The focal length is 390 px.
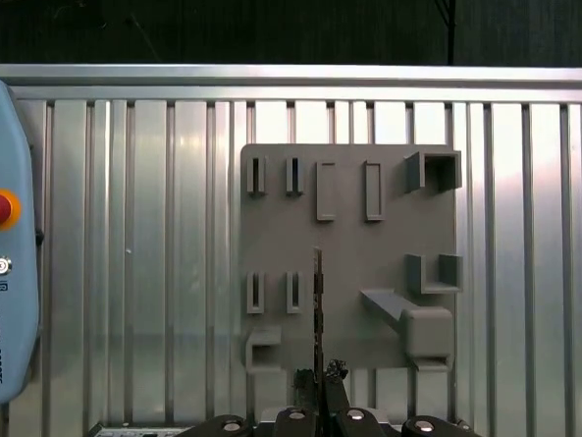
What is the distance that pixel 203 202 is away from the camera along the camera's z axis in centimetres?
37.9

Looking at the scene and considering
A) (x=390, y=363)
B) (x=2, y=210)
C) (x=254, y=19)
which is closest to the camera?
(x=2, y=210)

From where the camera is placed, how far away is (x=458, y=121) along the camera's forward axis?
1.271 ft

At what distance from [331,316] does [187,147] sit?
215 millimetres

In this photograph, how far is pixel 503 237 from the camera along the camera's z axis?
1.256ft

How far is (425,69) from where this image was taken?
1.272 feet

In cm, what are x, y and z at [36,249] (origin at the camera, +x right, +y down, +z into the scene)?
(-22.8, 2.8, 34.6)

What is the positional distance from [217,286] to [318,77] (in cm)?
22.7

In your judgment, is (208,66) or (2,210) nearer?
(2,210)

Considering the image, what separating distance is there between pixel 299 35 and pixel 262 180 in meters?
1.00

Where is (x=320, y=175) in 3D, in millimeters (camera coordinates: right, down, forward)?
(28, -40, 365)

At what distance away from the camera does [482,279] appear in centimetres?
38.1

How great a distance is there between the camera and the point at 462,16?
4.042 feet

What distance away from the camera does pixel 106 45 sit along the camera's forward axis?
119.2 centimetres

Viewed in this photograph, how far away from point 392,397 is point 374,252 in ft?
0.47

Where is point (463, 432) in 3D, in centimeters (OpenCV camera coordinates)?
(4.7, 5.8, 10.4)

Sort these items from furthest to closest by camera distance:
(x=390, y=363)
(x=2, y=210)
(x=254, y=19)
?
(x=254, y=19), (x=390, y=363), (x=2, y=210)

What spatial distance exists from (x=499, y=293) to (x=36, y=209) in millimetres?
458

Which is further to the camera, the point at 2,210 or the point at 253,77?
the point at 253,77

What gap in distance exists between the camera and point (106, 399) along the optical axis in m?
0.37

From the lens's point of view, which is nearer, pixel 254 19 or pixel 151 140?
pixel 151 140

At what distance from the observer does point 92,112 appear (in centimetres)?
38.5

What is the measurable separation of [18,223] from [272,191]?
0.23m
